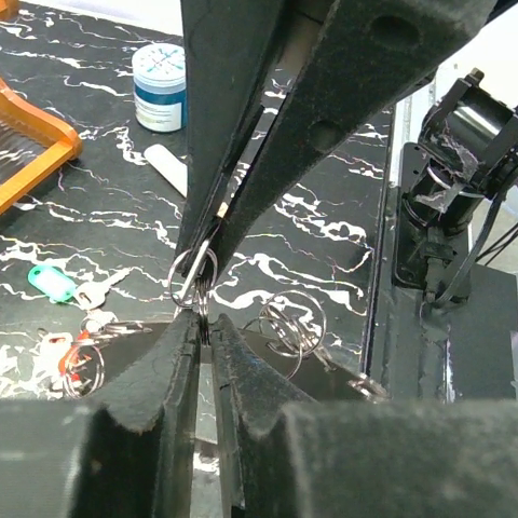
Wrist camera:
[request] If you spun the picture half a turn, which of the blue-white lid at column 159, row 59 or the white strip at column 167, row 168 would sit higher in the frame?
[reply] The white strip.
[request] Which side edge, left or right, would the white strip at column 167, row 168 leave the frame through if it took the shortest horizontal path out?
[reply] Left.
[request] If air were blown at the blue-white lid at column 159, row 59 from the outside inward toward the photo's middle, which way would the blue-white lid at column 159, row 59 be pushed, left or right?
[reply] Right.
